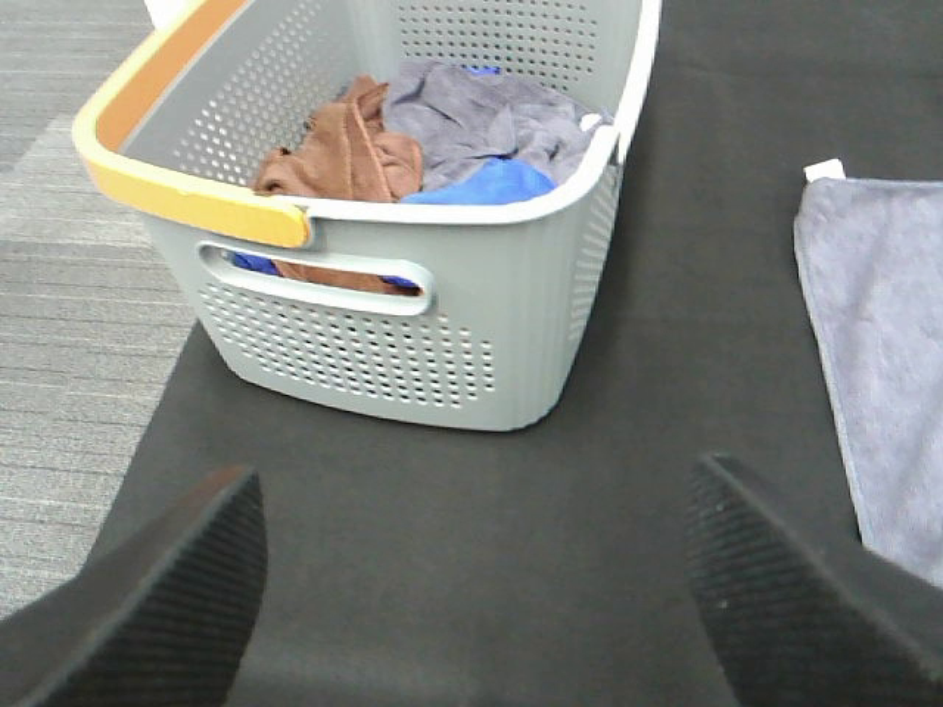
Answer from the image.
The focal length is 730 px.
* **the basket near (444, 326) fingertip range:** 24 centimetres
